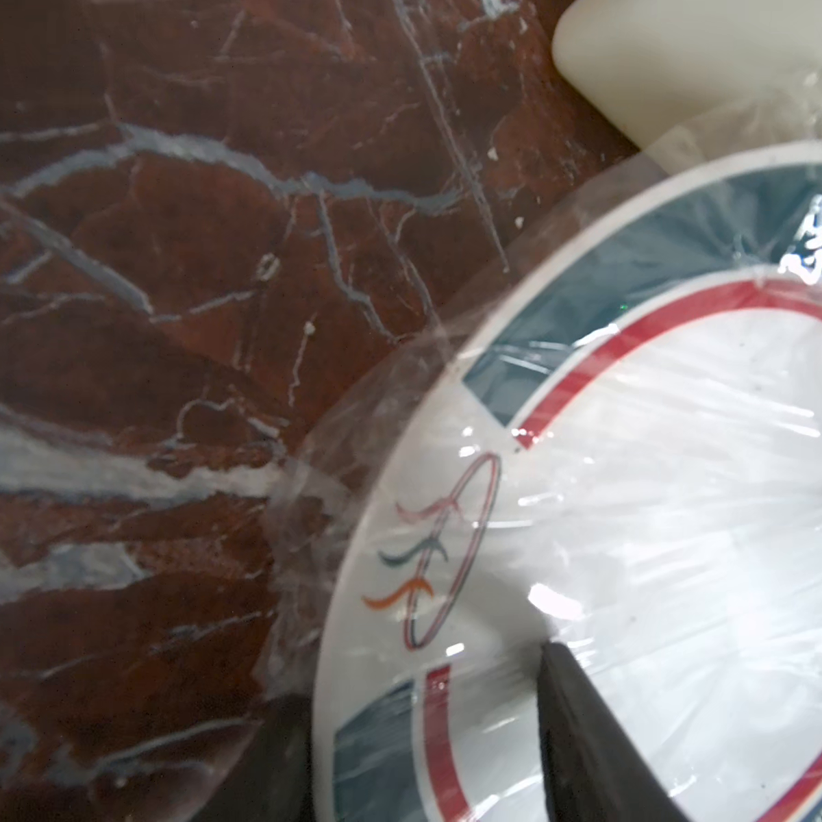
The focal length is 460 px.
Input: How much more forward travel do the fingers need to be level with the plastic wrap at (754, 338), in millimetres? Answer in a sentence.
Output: Along the tool axis, the plastic wrap at (754, 338) sits beyond the tool tip by 26 millimetres.
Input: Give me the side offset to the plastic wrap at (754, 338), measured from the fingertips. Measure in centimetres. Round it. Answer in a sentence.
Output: The lateral shift required before the jaws line up with the plastic wrap at (754, 338) is 6 centimetres right.
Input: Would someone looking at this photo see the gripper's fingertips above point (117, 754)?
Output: Yes.
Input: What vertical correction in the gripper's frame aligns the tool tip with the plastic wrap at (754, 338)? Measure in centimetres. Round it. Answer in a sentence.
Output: In gripper coordinates, the vertical correction needed to align with the plastic wrap at (754, 338) is 6 centimetres up.
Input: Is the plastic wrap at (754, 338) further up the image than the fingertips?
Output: Yes.
